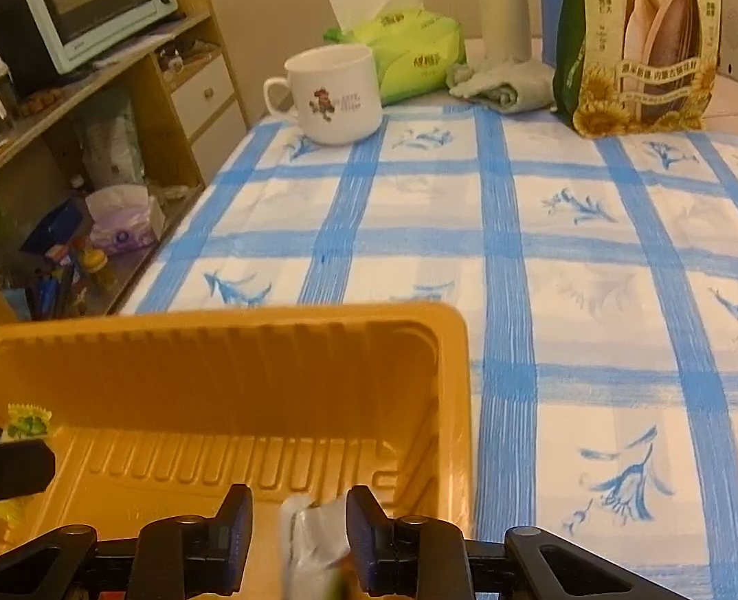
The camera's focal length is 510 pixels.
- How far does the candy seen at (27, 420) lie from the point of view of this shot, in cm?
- It's 15.0 centimeters away.
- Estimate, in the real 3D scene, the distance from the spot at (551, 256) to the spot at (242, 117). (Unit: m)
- About 1.195 meters.
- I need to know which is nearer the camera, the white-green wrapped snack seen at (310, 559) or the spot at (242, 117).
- The white-green wrapped snack seen at (310, 559), I think.
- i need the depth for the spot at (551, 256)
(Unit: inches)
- Roughly 13.1 inches from the viewpoint.
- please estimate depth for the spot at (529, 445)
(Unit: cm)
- I'd estimate 23.4 centimeters.
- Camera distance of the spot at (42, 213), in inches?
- Depth: 41.4 inches.
